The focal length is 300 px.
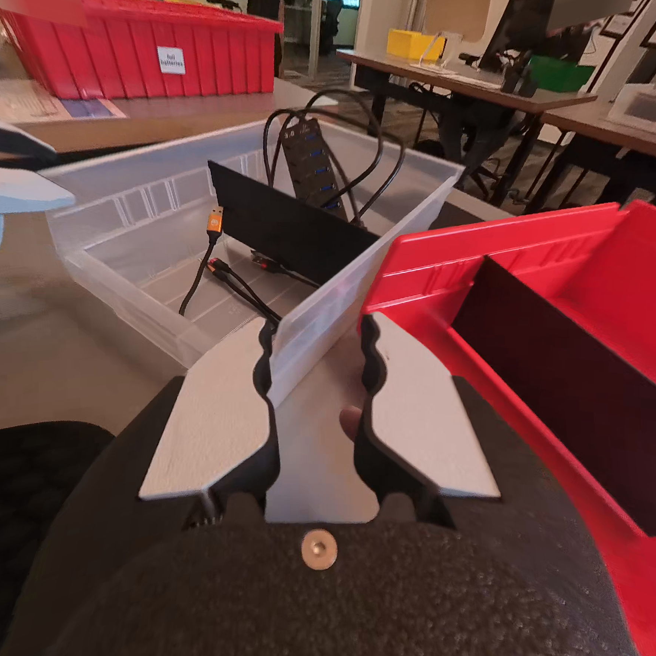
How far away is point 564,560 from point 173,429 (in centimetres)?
8.4

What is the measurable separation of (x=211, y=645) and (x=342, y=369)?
0.684 ft

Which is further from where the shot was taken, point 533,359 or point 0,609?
point 533,359

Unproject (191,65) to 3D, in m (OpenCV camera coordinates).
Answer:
(-0.235, -0.450, 0.530)

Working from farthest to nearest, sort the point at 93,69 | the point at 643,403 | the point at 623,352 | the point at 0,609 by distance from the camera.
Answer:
1. the point at 93,69
2. the point at 623,352
3. the point at 643,403
4. the point at 0,609

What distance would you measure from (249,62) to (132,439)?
29.30 inches

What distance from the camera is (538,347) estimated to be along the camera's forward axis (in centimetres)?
21.6

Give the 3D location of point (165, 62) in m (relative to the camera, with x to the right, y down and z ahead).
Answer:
(-0.266, -0.432, 0.502)

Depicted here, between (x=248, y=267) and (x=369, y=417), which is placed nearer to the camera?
(x=369, y=417)

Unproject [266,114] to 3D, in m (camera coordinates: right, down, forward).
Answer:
(-0.110, -0.379, 0.551)

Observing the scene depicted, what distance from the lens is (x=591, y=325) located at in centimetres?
32.4

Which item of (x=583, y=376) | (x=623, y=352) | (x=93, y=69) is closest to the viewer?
(x=583, y=376)

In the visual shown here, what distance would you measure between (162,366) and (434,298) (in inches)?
8.64

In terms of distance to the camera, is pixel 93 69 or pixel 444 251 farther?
pixel 93 69

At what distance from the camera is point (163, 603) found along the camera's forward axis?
41 millimetres

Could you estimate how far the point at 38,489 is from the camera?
0.145 meters

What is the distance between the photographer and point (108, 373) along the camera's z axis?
0.215 meters

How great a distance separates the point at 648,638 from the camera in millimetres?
151

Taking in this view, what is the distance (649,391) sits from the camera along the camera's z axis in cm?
16.7

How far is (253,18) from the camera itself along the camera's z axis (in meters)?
0.610

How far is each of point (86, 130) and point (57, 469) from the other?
46.3 cm

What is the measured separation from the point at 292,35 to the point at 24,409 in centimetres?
666.1

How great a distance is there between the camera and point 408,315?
0.244 m
